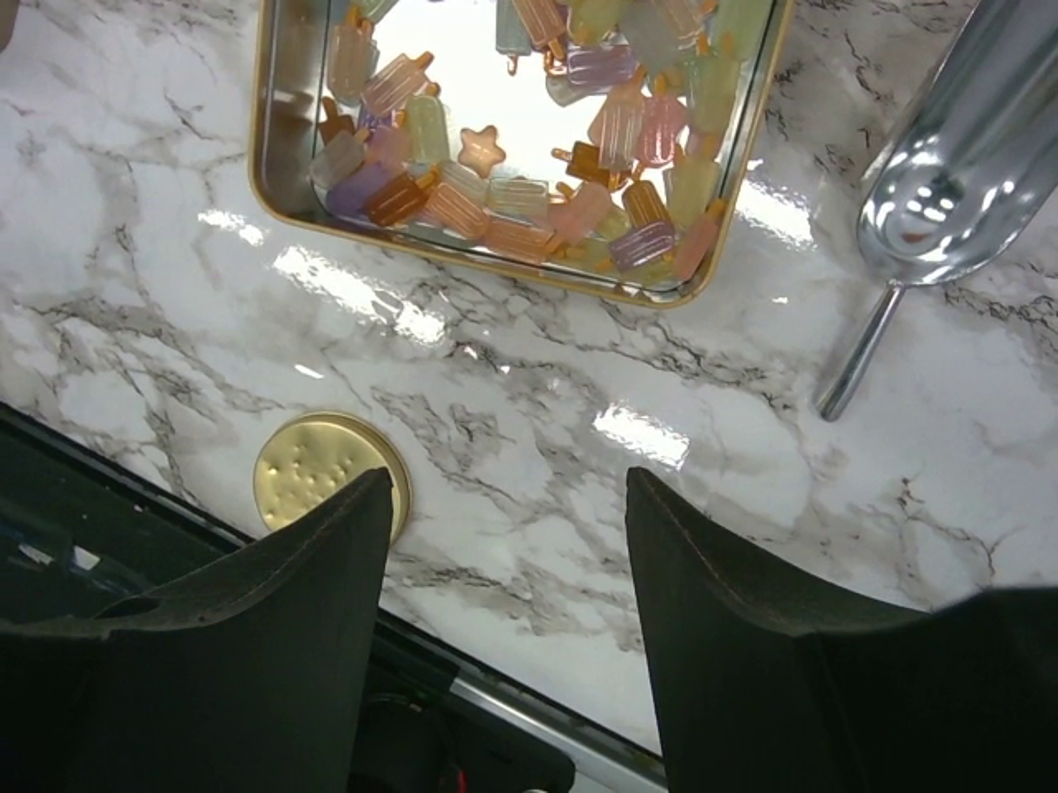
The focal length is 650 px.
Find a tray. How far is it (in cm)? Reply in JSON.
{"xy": [483, 94], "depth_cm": 27.5}
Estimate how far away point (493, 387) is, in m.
0.316
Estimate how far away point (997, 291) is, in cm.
27.1
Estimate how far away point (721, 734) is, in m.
0.075
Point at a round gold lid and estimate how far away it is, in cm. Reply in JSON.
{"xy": [318, 453], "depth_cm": 32.9}
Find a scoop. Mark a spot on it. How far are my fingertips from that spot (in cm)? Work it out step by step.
Where the fingertips would meet: pixel (507, 486), depth ≈ 14.9 cm
Scoop: pixel (964, 174), depth ≈ 23.3 cm
Forward = object depth - fingertip depth = 23.3 - 14.9 = 8.4 cm
Right of the fingertips ≈ 16.3 cm
Down from the fingertips ≈ -10.2 cm
Distance = √(forward² + right² + down²) = √(8.4² + 16.3² + (-10.2)²) = 21.0 cm
